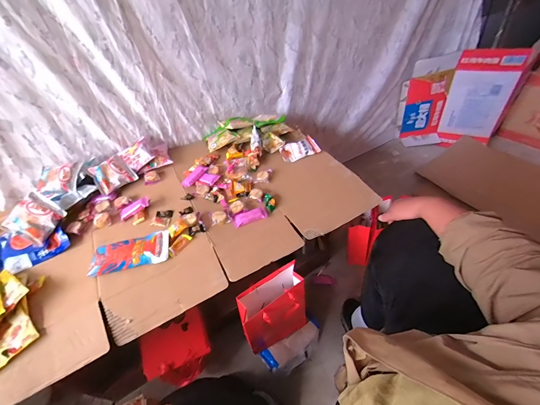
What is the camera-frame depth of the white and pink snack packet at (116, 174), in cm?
85.6
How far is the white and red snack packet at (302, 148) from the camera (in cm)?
94.3
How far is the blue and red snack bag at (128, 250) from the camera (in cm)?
68.8
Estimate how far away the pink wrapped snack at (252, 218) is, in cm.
76.3
